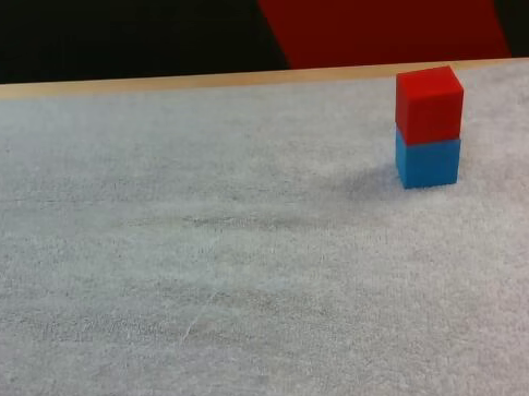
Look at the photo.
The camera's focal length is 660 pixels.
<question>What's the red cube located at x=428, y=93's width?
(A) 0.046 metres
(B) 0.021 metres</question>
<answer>A</answer>
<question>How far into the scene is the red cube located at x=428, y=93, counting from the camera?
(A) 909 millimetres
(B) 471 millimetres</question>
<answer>B</answer>
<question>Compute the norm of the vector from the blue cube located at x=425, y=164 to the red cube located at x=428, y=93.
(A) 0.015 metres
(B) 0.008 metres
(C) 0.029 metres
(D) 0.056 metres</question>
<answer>D</answer>
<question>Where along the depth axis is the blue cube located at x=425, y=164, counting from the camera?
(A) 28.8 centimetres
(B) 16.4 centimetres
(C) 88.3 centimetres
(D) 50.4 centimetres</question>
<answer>D</answer>
